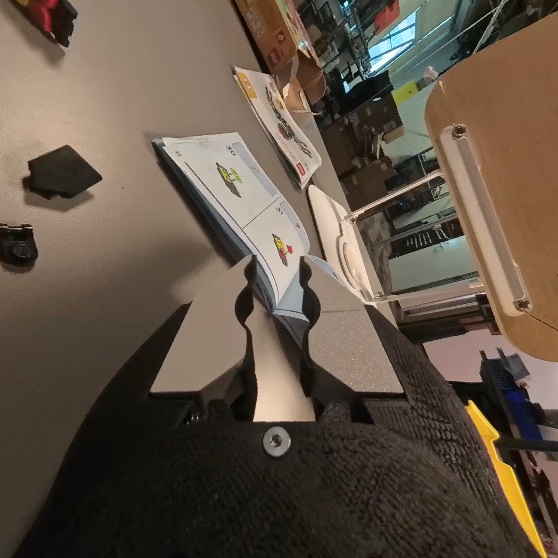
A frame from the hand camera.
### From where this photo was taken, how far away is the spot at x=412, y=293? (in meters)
About 0.339 m

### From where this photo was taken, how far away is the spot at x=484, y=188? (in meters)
About 0.237 m

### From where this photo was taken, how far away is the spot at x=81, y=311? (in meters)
About 0.090 m

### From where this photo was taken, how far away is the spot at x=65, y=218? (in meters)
About 0.094 m

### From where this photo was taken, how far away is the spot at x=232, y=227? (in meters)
About 0.159 m

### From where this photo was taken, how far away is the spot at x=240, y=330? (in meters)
About 0.082 m

